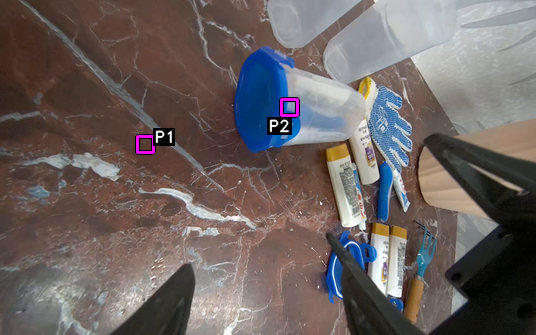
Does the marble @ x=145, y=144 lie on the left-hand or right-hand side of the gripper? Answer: Left.
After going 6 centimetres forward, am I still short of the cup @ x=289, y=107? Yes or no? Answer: Yes.
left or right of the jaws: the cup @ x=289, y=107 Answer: Right.
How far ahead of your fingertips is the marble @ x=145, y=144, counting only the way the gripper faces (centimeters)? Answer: About 10.1 centimetres.
